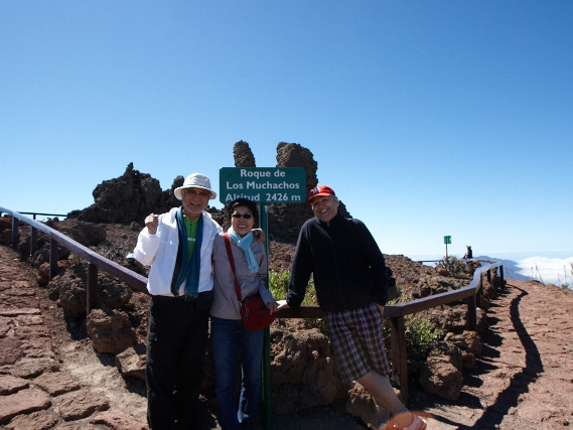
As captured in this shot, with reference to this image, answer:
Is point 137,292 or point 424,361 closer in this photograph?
point 424,361

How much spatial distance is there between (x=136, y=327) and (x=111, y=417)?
1.62 meters

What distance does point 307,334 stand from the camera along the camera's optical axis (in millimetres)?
3597

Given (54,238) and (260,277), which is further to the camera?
(54,238)

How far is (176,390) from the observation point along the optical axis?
8.93ft

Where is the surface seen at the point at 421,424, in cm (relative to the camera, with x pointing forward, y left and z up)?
(278, -93, -145)

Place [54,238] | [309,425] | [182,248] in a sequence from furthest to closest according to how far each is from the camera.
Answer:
[54,238] > [309,425] > [182,248]

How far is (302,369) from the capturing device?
11.2 ft

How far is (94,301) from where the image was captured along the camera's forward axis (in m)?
4.27

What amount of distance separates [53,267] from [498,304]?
30.0ft

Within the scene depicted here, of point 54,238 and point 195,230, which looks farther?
point 54,238

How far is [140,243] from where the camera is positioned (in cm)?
270

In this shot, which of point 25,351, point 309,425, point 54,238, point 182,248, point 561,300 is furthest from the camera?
point 561,300

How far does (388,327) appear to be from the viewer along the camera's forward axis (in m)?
4.39

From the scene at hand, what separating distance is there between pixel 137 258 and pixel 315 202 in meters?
1.34

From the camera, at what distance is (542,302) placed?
9846mm

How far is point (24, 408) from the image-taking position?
285 centimetres

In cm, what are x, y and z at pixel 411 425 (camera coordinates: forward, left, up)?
(275, -86, -145)

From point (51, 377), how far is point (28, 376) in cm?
20

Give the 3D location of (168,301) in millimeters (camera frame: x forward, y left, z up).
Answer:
(2638, 792, -581)

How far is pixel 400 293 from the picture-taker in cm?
767

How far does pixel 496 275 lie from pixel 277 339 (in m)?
11.5

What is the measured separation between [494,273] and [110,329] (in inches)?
469
